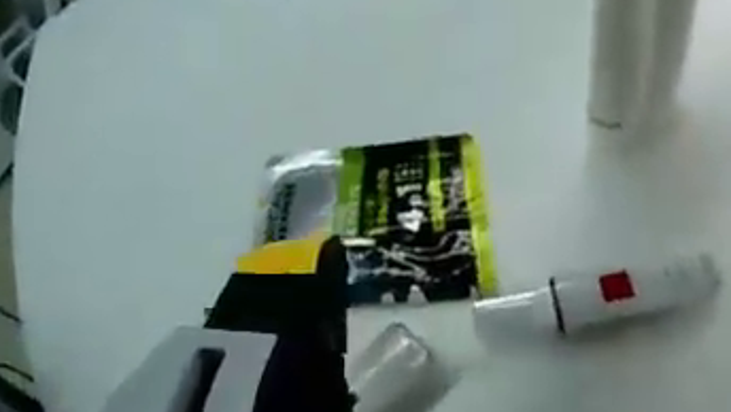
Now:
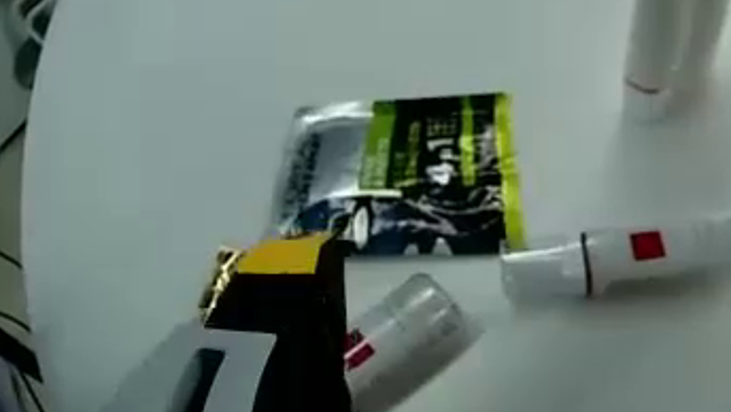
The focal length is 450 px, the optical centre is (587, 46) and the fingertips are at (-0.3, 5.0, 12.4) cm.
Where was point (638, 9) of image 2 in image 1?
[596, 44]
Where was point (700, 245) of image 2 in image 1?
[670, 282]
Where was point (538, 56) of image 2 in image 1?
[502, 92]
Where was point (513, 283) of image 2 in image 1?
[486, 329]
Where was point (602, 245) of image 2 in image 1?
[571, 288]
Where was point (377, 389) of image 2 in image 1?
out of view
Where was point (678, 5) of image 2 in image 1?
[637, 38]
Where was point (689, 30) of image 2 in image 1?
[649, 63]
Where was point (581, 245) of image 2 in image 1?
[550, 289]
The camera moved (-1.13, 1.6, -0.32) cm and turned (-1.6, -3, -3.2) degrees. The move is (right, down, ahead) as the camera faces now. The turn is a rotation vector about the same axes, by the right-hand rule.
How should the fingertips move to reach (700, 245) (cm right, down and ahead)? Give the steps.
In image 1: (670, 282)
Lens distortion: too large to triangulate
Estimated depth ~ 19.8 cm
Right of the camera ~ 5.5 cm
Down from the camera ~ 9.6 cm
From the fingertips = (right, down, depth) - fingertips = (5.5, 9.6, 19.8) - (-0.3, 5.0, 12.4) = (5.8, 4.6, 7.4) cm
If I closed now, would that point be between the fingertips? no
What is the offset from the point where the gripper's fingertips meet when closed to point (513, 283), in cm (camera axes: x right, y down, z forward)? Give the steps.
In image 1: (486, 329)
Lens distortion: too large to triangulate
Estimated depth ~ 18.6 cm
Right of the camera ~ -3.4 cm
Down from the camera ~ 11.0 cm
From the fingertips = (right, down, depth) - fingertips = (-3.4, 11.0, 18.6) - (-0.3, 5.0, 12.4) = (-3.1, 6.0, 6.2) cm
If I closed now, would that point be between the fingertips? no
